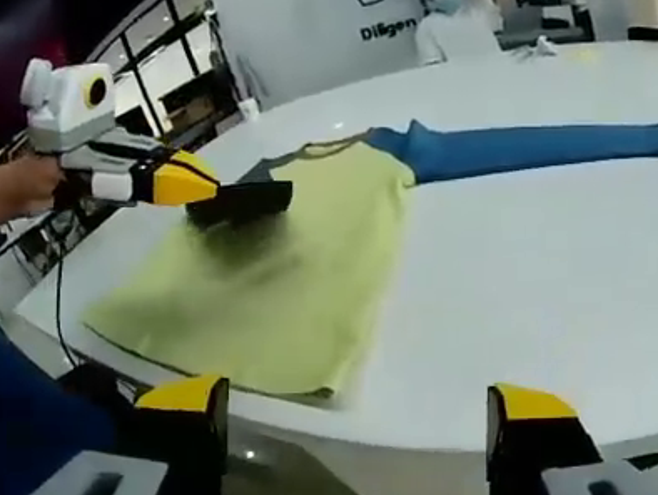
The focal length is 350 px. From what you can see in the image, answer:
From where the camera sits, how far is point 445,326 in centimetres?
19.7

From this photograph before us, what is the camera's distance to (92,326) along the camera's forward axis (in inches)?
13.97

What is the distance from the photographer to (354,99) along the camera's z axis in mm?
912

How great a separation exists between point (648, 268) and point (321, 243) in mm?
267

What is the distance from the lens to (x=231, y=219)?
453mm

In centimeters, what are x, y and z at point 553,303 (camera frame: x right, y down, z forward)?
(12.9, 3.5, 17.4)

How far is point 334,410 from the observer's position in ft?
0.579

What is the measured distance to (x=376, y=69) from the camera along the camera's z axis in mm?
2692

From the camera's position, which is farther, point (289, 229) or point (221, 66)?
point (221, 66)

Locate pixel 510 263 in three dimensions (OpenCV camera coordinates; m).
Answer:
(0.121, 0.012, 0.215)

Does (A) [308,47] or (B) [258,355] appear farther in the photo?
(A) [308,47]

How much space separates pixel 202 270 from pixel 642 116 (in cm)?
57.5

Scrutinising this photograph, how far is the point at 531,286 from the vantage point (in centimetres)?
19.1

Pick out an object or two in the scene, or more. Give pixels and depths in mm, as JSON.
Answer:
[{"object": "table", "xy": [628, 291], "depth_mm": 151}, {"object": "yellow shirt", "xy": [278, 275], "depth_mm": 304}]

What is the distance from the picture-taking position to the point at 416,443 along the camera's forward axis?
5.65 inches

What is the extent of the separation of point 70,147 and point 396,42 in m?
2.888

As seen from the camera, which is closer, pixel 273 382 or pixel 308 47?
pixel 273 382

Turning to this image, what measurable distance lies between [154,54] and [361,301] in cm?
493.4
